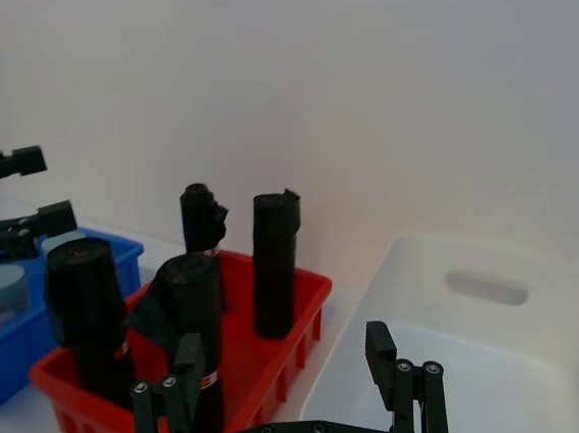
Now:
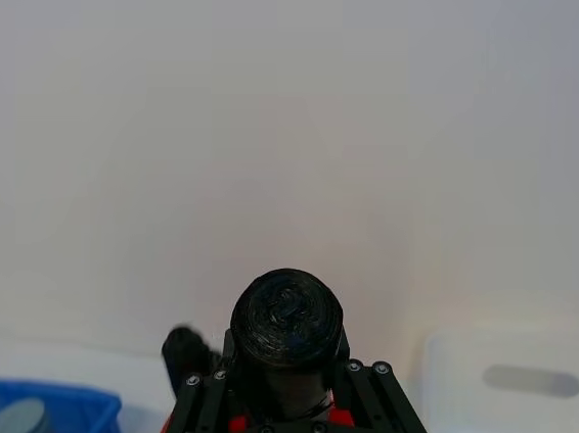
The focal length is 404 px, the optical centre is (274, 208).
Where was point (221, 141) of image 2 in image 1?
[259, 49]
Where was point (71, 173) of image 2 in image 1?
[137, 69]
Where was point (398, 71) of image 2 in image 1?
out of view
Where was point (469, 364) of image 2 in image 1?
[433, 267]
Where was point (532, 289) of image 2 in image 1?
[502, 212]
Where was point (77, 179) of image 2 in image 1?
[141, 74]
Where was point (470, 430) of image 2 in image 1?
[426, 329]
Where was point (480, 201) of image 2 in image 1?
[465, 122]
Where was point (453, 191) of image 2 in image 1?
[444, 111]
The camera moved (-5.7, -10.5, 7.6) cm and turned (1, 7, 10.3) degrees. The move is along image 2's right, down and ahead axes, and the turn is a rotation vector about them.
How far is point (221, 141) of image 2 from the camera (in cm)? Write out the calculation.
Match in image 1: (259, 49)
Lens distortion: small
Corrected for the turn = (259, 49) rotated by (-1, -7, -10.3) degrees = (182, 64)
Disparity in y = 64 − 141 = -77 px
Pixels from centre = 64 − 208 = -144 px
Depth = (focal length × move down − pixels from centre × move ahead) / disparity = (404 × (-10.5) − (-144) × 7.6) / (-77) = (-4242 − (-1094.4)) / (-77) = -3147.6 / (-77) = 40.9 cm
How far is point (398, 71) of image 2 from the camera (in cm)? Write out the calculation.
Match in image 1: out of view, so can't triangulate
Depth ≈ 33.2 cm
